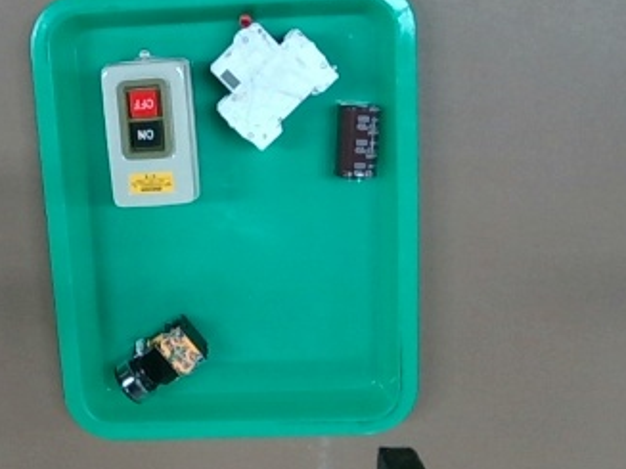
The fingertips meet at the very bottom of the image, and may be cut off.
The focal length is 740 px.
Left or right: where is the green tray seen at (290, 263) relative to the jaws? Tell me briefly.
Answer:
right
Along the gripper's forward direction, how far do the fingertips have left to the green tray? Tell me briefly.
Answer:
Roughly 0.392 m ahead of the tips.
